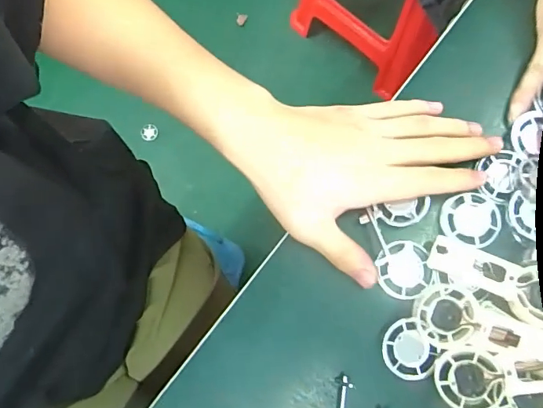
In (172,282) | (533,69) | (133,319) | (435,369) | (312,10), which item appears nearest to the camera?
(435,369)

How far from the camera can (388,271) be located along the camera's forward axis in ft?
1.035

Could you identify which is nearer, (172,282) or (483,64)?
(483,64)

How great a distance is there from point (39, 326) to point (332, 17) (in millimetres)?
972

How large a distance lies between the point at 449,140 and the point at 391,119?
4.2 centimetres

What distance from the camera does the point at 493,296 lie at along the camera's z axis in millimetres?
305

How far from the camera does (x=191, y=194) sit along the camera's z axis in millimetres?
1158

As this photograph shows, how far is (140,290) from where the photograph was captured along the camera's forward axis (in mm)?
424

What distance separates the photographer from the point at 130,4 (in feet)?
1.062

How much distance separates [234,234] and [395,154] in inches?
32.91

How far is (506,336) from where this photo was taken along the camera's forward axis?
0.292 metres

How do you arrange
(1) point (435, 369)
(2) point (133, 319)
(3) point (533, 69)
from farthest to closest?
(2) point (133, 319) > (3) point (533, 69) > (1) point (435, 369)

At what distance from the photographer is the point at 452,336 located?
29.4 cm

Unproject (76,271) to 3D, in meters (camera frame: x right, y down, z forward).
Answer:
(-0.157, 0.055, 0.374)

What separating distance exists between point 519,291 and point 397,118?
0.140 meters

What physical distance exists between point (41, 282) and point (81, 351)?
6.3 cm

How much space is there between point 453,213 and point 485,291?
56mm

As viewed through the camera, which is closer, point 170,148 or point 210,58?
point 210,58

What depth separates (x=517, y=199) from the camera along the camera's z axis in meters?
0.318

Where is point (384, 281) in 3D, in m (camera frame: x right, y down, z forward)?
(0.077, 0.053, 0.315)

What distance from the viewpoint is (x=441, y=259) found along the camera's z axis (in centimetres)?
30.9

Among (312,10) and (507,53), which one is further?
(312,10)

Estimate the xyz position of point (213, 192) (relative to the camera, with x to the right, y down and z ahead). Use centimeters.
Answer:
(-14.6, -2.8, 115.7)
